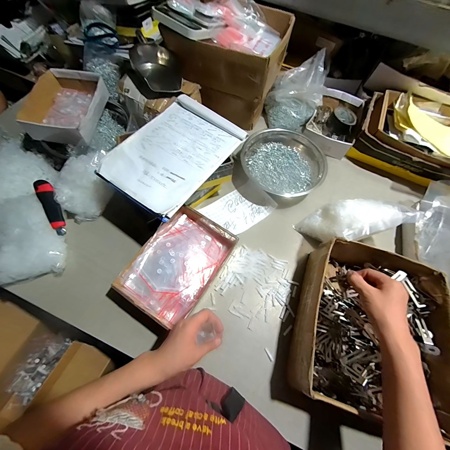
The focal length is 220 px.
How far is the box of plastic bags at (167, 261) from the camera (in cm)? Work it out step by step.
Endpoints: (208, 218), (140, 310)
Physical span ≈ 27.6 cm
Span in pixels = √((208 - 140)² + (310 - 218)²) = 114 px
Distance from the camera = focal length × physical span / span in pixels = 220 × 27.6 / 114 = 53.3 cm
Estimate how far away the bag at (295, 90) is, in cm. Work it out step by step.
Endpoints: (312, 56), (300, 131)
Physical span ≈ 25.9 cm
Span in pixels = √((312 - 300)² + (131 - 56)²) = 76 px
Distance from the camera = focal length × physical span / span in pixels = 220 × 25.9 / 76 = 75.0 cm
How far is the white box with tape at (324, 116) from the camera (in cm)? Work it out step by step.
Endpoints: (353, 95), (324, 154)
Physical span ≈ 23.0 cm
Span in pixels = √((353 - 324)² + (154 - 95)²) = 66 px
Distance from the camera = focal length × physical span / span in pixels = 220 × 23.0 / 66 = 76.7 cm
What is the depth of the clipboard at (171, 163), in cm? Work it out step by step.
Endpoints: (211, 110), (129, 198)
Physical span ≈ 28.4 cm
Span in pixels = √((211 - 129)² + (198 - 110)²) = 120 px
Distance from the camera = focal length × physical span / span in pixels = 220 × 28.4 / 120 = 52.1 cm
